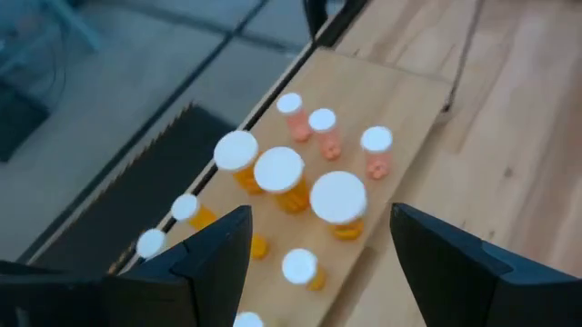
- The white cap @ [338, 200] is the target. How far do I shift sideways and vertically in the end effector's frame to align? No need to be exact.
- 3 cm to the right and 5 cm down
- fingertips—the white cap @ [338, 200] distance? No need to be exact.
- 13 cm
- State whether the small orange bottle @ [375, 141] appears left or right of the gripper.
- right
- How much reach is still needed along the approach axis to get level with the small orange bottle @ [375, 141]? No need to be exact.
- 16 cm
